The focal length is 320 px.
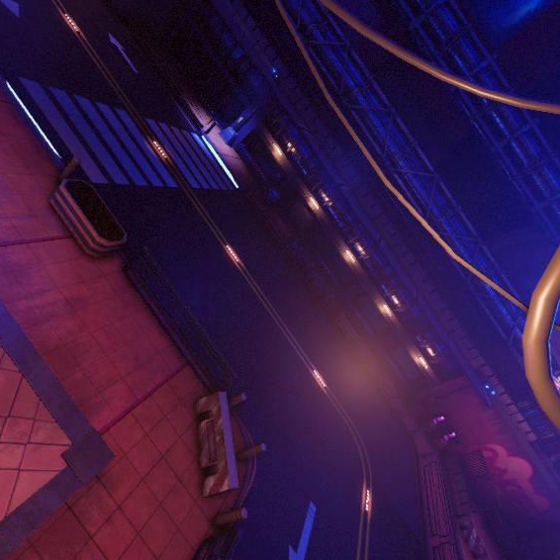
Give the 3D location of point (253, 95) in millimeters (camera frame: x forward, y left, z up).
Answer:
(24610, 2016, 14187)

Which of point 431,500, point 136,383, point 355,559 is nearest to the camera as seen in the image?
point 136,383

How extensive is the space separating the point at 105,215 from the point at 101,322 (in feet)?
10.6

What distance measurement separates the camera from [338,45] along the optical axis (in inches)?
803

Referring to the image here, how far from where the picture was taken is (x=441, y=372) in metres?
25.0

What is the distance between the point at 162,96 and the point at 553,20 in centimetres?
3236

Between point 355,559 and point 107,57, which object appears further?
point 107,57

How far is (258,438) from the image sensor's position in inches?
432

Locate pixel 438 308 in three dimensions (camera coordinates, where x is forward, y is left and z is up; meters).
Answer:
(23.61, -11.86, -2.12)

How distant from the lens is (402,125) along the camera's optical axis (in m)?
20.4

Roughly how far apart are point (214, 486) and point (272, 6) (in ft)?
101

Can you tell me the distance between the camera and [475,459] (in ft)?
78.0

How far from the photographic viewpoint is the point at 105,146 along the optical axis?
1310 cm

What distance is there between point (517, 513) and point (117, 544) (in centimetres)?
3235

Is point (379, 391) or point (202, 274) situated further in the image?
point (379, 391)

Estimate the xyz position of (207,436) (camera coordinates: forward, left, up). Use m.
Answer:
(8.74, 2.02, -4.37)

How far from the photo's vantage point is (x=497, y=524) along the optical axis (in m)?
24.1

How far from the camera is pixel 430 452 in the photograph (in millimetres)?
23757

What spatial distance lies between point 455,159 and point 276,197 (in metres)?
28.3

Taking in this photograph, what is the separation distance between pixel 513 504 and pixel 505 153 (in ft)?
88.6

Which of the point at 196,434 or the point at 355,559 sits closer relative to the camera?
the point at 196,434

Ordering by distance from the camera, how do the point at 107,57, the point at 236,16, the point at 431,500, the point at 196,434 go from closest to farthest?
the point at 196,434 → the point at 107,57 → the point at 431,500 → the point at 236,16

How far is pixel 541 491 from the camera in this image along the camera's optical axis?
24.2 m
